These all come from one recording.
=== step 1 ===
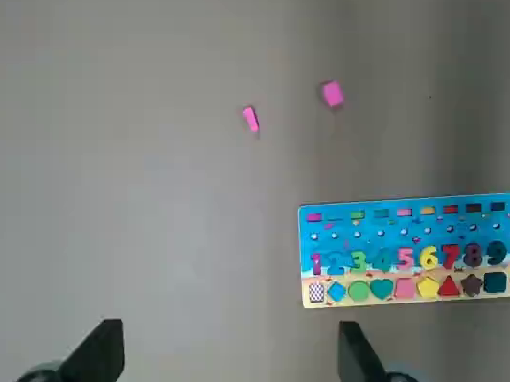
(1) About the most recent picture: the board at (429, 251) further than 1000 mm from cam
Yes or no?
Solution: No.
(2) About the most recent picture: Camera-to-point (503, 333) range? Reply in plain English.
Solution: Close to 637 mm.
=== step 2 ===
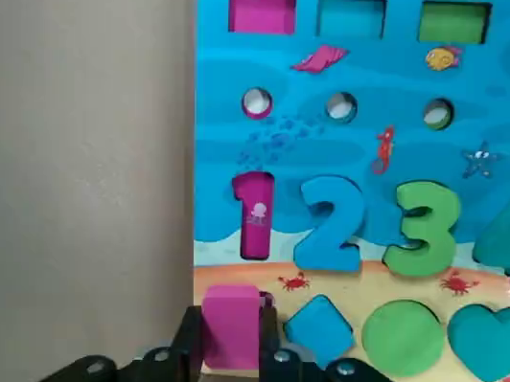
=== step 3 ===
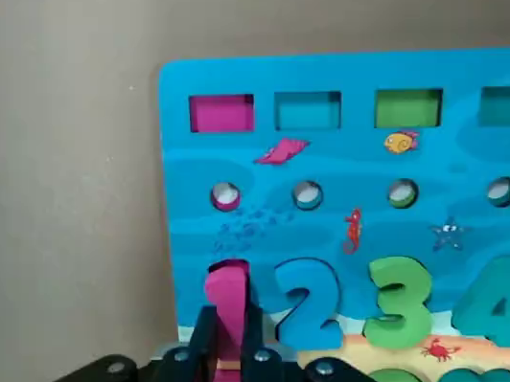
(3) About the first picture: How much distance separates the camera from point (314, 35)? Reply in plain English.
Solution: Roughly 577 mm.
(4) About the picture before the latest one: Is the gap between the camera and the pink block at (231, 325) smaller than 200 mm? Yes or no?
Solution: Yes.
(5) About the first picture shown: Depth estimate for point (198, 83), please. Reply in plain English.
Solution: Approximately 588 mm.
